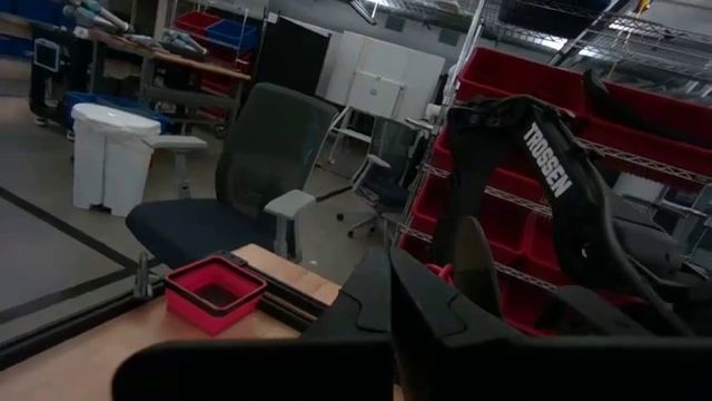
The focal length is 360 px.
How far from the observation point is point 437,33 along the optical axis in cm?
475.0

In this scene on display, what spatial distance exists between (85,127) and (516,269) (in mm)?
2467

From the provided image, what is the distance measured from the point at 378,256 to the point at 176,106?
409.0 centimetres

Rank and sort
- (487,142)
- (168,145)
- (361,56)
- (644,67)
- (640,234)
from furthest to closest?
(361,56)
(644,67)
(168,145)
(487,142)
(640,234)

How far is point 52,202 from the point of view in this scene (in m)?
2.158

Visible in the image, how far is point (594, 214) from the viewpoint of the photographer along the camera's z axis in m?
0.268

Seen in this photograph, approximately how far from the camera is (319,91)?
4.978 meters

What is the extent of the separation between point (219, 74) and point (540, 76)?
2.916 metres

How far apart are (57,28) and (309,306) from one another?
3.813 meters

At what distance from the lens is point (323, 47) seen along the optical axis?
178.42 inches

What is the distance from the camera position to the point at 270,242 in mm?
1407

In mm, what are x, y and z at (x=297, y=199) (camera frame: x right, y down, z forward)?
(-207, -13, 1229)

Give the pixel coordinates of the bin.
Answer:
[215, 292]

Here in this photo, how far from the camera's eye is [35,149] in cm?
277.7

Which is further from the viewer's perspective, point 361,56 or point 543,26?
point 361,56

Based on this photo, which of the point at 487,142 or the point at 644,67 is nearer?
the point at 487,142

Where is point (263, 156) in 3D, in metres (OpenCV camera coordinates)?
(-0.409, -0.203, 1.547)

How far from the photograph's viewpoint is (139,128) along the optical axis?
6.750 ft
